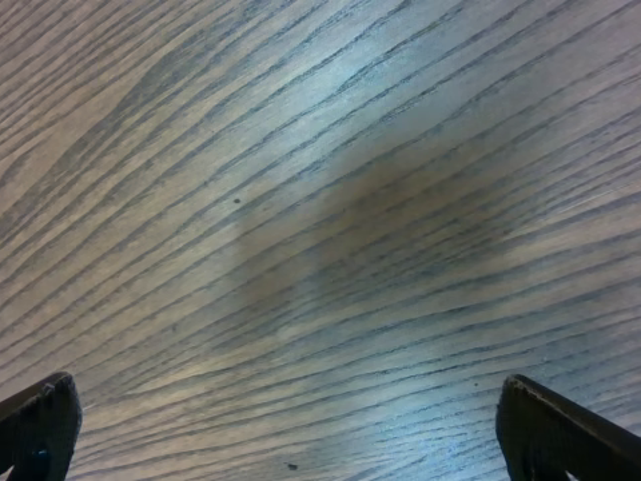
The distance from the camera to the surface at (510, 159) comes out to 6.1 inches.
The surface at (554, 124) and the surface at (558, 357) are 3.3 inches apart.
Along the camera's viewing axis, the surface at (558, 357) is 6.6 inches out.
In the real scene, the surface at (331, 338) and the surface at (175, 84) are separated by 4.7 inches, point to point.
